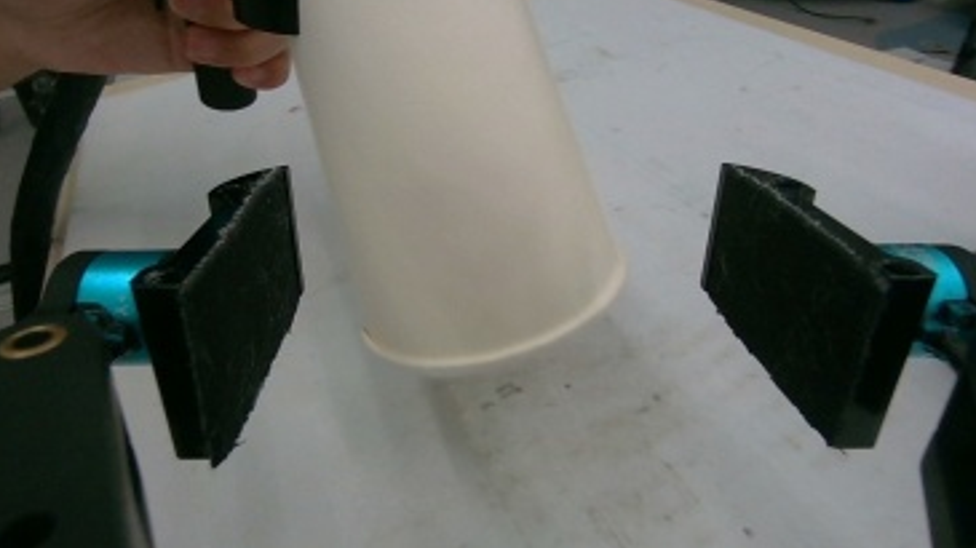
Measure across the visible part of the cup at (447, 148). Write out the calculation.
Physical size ≈ 6.4 cm
Edges: (331, 184), (566, 112)
Apparent size = sqrt((566 - 331)^2 + (184 - 112)^2) = 246 px
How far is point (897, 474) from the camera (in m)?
0.171
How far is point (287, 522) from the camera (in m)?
0.177
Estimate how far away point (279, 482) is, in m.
0.188
